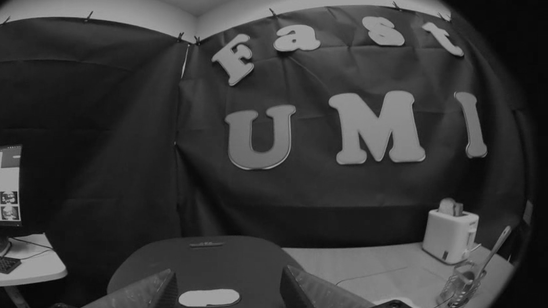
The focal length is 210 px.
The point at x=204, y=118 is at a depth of 94.1cm.
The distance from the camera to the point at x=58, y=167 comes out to 49.2cm.
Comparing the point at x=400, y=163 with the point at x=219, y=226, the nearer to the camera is the point at x=400, y=163.
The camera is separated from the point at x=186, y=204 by 88.6cm.
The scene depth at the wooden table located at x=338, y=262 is 55.0cm.
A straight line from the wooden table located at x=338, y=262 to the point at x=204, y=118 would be 87.8cm long.
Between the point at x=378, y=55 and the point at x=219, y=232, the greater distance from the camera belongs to the point at x=219, y=232.
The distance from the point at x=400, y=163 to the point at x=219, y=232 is 79.3cm.
